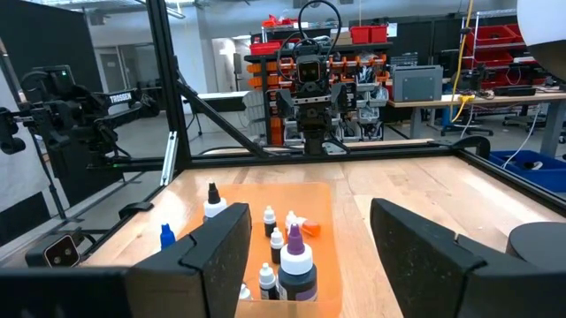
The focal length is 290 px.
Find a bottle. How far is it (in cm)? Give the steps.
Location: (297, 268)
Edge pixels: (297, 224), (297, 300)
Apparent size = 300 - 224 = 76 px
Physical size ≈ 6.4 cm
Distance from the camera = focal length * physical size / apparent size = 290 * 6.4 / 76 = 24.4 cm
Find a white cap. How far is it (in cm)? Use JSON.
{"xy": [268, 213], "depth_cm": 42.7}
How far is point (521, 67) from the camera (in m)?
3.871
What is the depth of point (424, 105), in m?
2.148
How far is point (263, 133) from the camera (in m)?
2.917
